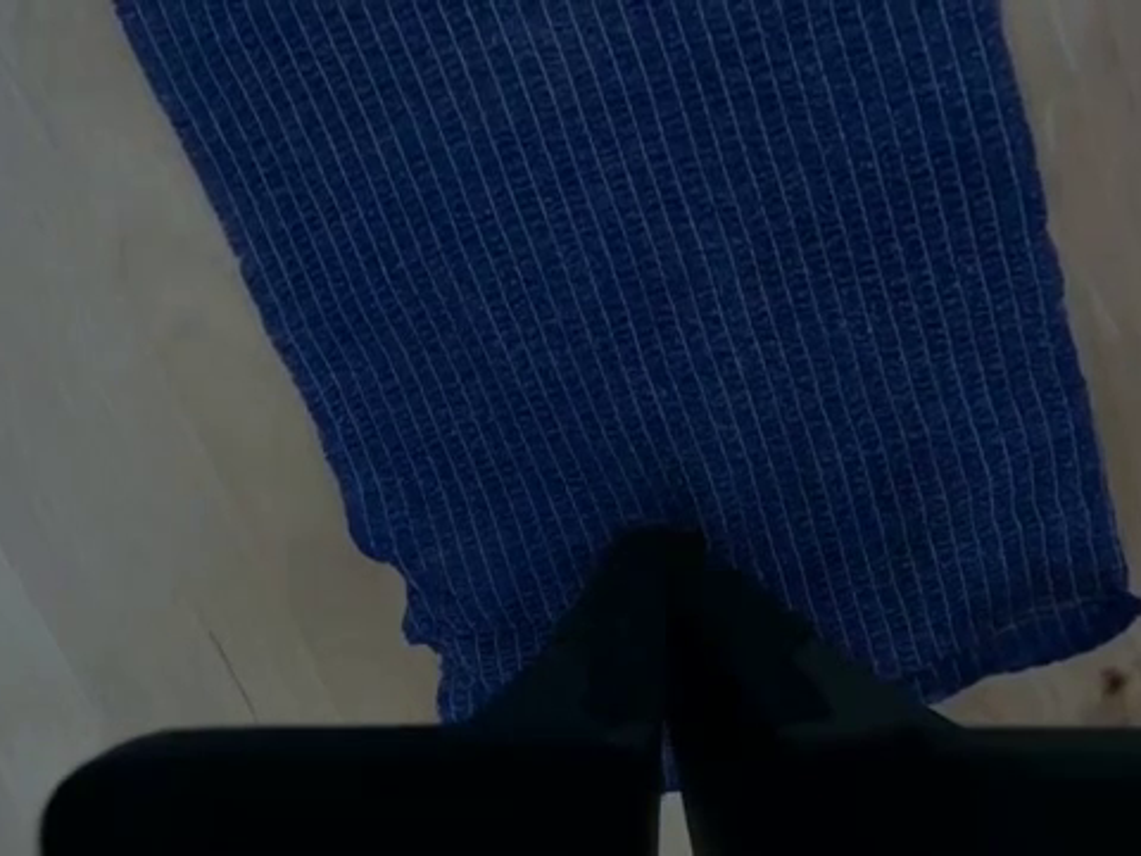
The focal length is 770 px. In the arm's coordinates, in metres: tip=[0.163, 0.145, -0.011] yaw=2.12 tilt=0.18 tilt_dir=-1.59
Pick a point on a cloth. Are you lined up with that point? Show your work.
Cloth: pixel (633, 229)
Spot straight below the gripper: (672, 563)
Gap right in the picture ≈ -0.005 m
Gap up in the picture ≈ 0.045 m
Picture right, in the arm's axes = (cos(yaw), sin(yaw)) = (cos(2.12), sin(2.12)) = (-0.522, 0.853)
Picture up, in the arm's axes = (-sin(yaw), cos(yaw)) = (-0.853, -0.522)
Move = gap right · picture right + gap up · picture up = -0.005 · (-0.522, 0.853) + 0.045 · (-0.853, -0.522) = (-0.036, -0.028) m
Target = tip + move = (0.163, 0.145) + (-0.036, -0.028) = (0.127, 0.117) m
Distance to move = √((-0.036)² + (-0.028)²) = 0.046 m
Lined up (within 0.02 m)? 0.046 ≥ 0.02, so no
